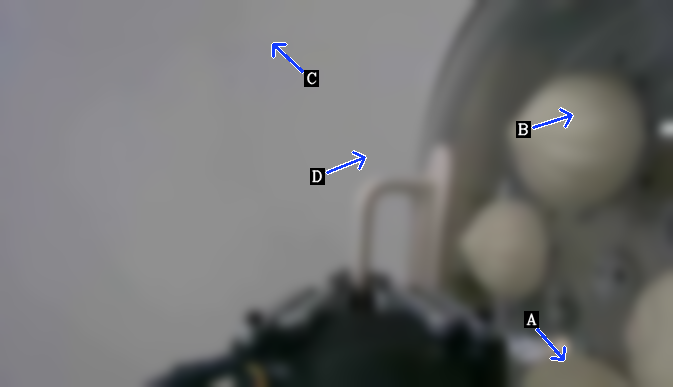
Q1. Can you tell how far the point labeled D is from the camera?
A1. Looking through the camera, the point labeled D is about 0.506 metres away.

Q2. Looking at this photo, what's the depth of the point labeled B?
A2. In camera coordinates, the point labeled B has a depth of 0.187 metres.

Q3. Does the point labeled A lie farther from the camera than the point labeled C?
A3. no

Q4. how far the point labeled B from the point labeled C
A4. A string stretched from the point labeled B to the point labeled C would measure 0.404 metres.

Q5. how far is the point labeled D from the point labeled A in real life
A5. A straight line from the point labeled A to the point labeled D would be 0.356 metres long.

